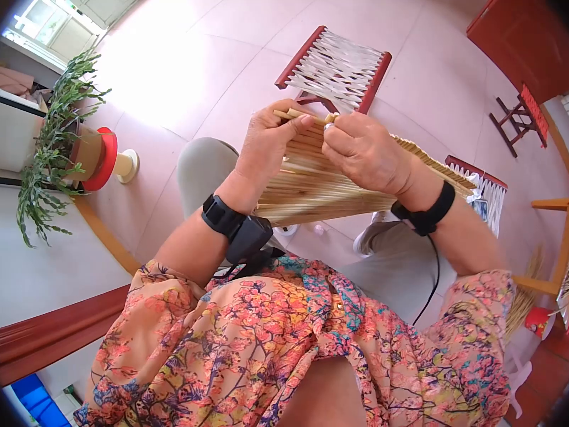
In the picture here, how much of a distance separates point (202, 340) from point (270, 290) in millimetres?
94

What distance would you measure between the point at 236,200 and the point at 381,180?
17.3cm

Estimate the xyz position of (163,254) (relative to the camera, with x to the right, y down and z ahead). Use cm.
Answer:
(-16.4, 5.6, 25.9)

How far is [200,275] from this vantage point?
273mm

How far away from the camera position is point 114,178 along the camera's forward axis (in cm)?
87.1

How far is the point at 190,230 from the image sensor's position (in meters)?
0.263

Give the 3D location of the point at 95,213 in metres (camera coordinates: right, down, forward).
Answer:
(-1.065, 0.005, 0.887)

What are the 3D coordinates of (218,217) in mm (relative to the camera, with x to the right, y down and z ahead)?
(-80, 5, 258)

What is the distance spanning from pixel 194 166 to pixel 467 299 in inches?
19.35

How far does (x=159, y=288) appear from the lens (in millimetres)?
220

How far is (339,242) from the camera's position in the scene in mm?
814

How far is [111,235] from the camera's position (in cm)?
86.0

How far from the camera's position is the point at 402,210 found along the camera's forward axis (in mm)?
283

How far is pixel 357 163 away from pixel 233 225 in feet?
0.532

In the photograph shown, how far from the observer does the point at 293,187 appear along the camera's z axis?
40.7cm

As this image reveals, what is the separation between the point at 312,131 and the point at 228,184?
0.125 meters

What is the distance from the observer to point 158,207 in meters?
0.902
